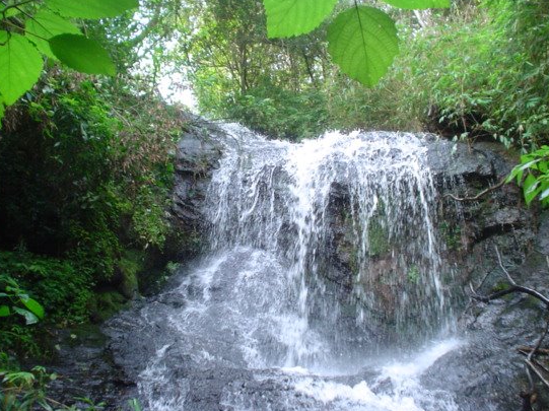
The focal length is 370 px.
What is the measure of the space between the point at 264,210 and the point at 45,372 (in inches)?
166

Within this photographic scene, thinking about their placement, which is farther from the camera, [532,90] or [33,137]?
[532,90]

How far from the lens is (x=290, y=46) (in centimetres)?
956

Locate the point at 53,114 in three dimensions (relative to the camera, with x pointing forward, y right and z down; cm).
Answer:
(381, -232, -96)

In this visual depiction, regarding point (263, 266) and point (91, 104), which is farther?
point (263, 266)

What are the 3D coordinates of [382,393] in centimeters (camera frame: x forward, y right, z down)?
(349, 100, 175)

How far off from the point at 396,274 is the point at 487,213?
1.59 meters

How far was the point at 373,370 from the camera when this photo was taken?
4.04 meters

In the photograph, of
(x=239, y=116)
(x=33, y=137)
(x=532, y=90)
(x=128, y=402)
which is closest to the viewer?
(x=128, y=402)

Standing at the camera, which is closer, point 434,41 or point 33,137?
point 33,137

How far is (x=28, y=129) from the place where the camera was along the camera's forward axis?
3.89m

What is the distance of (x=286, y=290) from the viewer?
572 cm

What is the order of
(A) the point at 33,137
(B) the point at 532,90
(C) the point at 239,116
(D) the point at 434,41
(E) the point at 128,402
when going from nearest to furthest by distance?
1. (E) the point at 128,402
2. (A) the point at 33,137
3. (B) the point at 532,90
4. (D) the point at 434,41
5. (C) the point at 239,116

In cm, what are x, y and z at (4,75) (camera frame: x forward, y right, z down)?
(53, -40, -19)

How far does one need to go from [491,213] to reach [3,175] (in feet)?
20.7

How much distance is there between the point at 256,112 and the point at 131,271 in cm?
603

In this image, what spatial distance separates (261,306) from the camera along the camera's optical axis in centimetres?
549

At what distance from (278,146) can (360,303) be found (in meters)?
4.47

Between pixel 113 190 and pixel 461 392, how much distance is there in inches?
185

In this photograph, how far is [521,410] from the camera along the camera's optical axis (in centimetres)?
167

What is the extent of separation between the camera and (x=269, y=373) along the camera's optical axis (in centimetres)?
378

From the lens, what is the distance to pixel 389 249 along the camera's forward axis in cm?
566

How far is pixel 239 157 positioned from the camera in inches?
305
